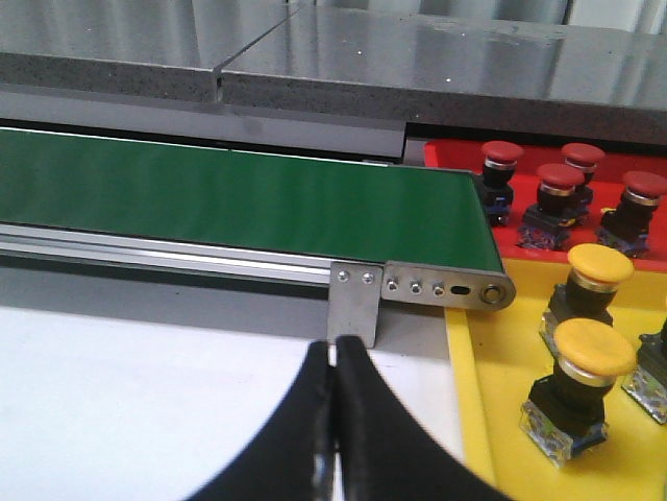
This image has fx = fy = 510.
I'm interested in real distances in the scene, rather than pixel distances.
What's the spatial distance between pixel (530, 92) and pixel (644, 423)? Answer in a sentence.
Between pixel (530, 92) and pixel (644, 423), the distance is 388 mm.

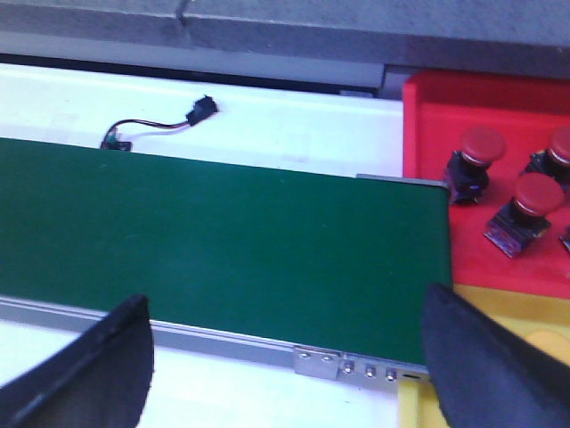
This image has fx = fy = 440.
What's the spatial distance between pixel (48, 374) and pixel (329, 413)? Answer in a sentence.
Between pixel (48, 374) and pixel (329, 413), the distance is 309 mm.

